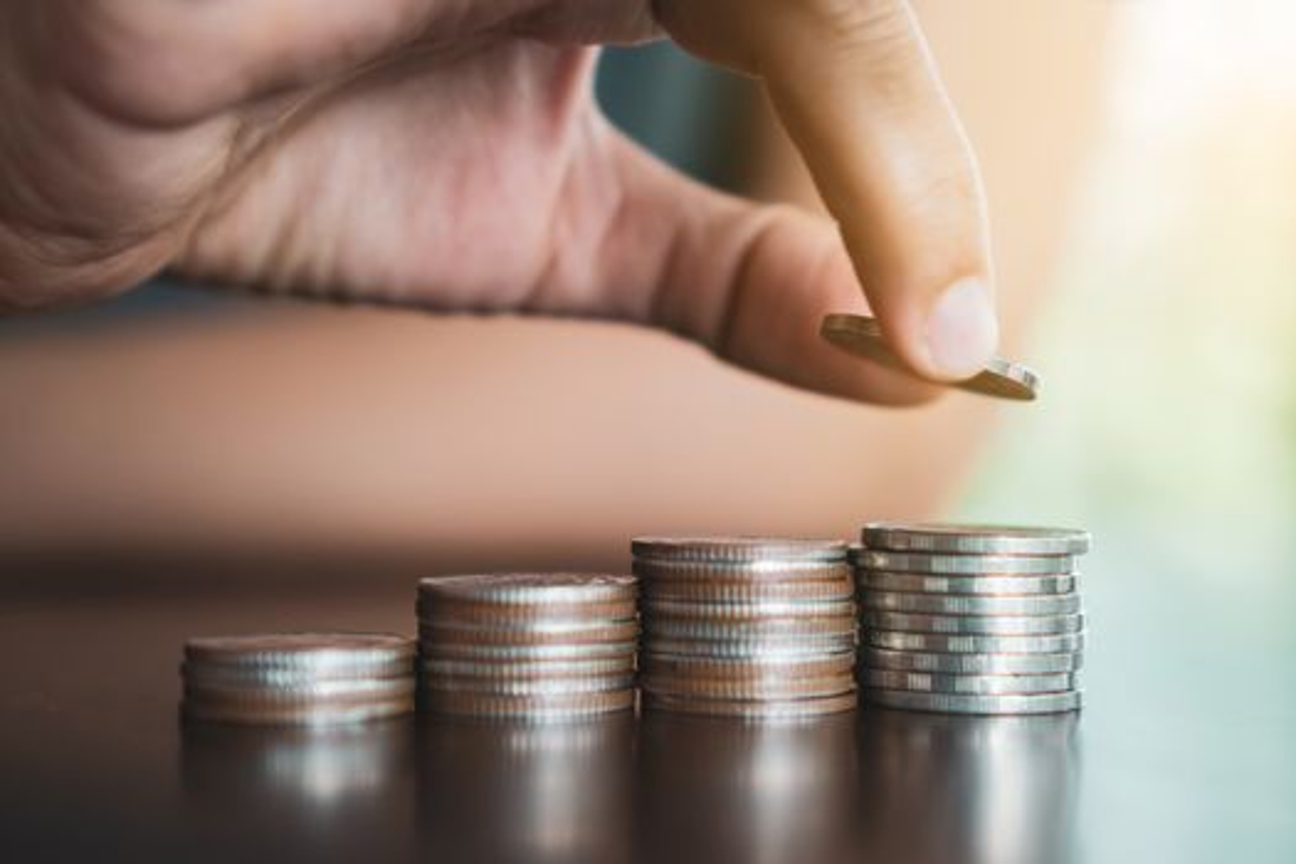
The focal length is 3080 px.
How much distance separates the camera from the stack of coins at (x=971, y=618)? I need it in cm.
33.2cm
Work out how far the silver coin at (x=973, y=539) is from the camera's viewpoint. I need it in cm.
33.2cm
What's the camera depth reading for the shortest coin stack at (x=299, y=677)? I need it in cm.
31.2cm
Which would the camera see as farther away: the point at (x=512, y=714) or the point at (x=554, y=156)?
the point at (x=554, y=156)
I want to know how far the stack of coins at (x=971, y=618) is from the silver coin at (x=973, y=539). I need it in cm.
0.9cm
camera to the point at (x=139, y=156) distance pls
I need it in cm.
34.7cm
